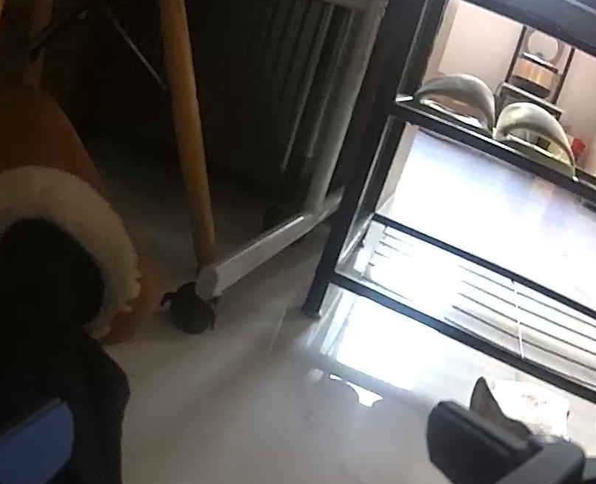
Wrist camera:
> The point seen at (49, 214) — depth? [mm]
Roughly 391mm.
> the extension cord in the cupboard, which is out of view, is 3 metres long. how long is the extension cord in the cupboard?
3 metres
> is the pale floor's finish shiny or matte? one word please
shiny
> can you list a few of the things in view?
a rack, slippers, a castor, a wooden leg and the floor
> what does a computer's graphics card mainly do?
renders images for the display
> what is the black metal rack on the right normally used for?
it's normally used for storing shoes and slippers.
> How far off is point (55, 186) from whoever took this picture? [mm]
Roughly 389mm.
